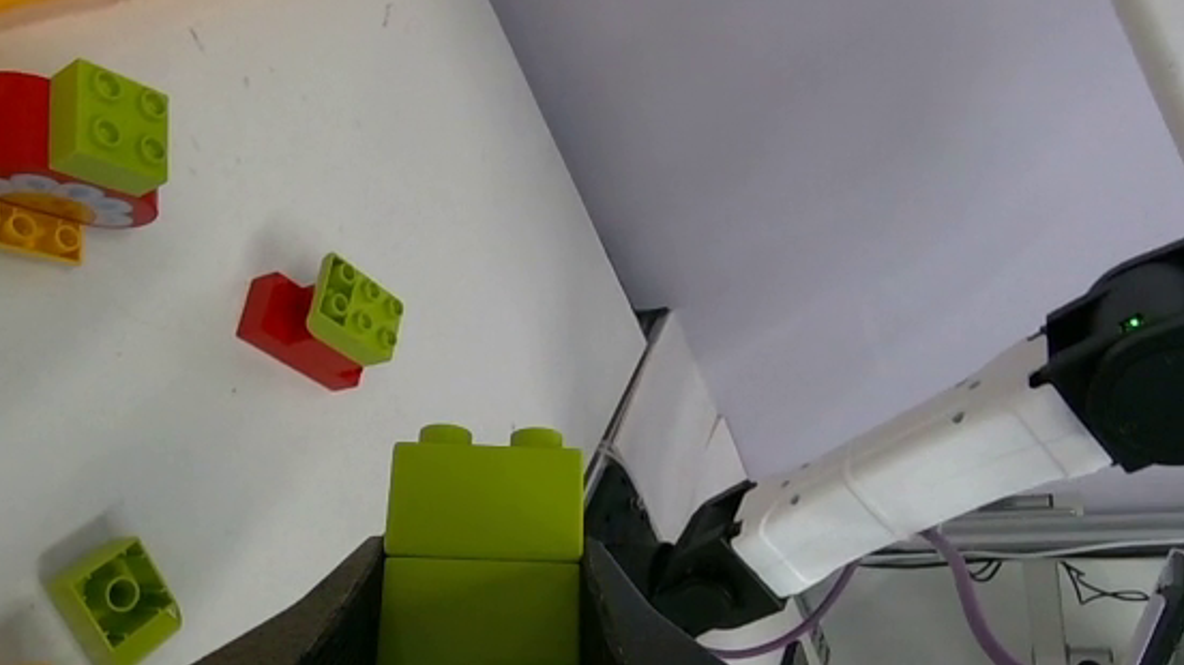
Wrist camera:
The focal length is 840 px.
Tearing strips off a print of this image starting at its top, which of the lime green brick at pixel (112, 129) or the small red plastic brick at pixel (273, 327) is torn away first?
The lime green brick.

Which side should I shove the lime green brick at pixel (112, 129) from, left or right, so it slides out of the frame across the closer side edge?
Right.

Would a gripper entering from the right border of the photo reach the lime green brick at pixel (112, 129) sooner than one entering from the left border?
No.

